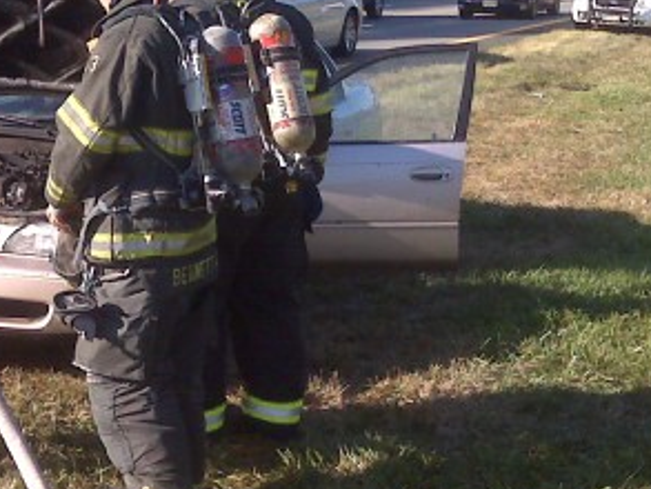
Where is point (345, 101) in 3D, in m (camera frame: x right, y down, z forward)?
(0.09, -0.67, 6.22)

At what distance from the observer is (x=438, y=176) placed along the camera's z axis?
5767 millimetres

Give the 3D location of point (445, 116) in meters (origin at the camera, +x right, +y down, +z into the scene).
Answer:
(0.55, -0.58, 6.08)

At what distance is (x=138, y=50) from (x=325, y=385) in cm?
200

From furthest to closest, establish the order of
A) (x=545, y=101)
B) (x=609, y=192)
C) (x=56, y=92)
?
(x=545, y=101) > (x=609, y=192) > (x=56, y=92)

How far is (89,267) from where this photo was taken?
3.60 meters

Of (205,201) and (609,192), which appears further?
(609,192)

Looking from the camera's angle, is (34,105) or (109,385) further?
(34,105)

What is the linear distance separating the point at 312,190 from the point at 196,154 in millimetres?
943

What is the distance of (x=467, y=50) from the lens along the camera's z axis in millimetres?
6205

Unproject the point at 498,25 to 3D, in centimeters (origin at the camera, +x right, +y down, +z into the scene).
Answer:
(345, -437, 2654)

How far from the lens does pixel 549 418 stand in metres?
4.76

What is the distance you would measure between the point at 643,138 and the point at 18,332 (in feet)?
24.9

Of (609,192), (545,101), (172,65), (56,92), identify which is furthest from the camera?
(545,101)

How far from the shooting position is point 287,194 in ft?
14.2

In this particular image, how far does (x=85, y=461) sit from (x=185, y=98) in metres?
1.39

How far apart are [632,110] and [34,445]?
9.77 m

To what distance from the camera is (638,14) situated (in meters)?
22.3

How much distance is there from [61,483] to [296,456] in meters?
0.76

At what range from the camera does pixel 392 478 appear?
4.17 m

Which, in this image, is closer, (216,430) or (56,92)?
(216,430)

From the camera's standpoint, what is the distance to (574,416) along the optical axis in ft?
15.7

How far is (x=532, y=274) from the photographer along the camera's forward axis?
21.5 feet
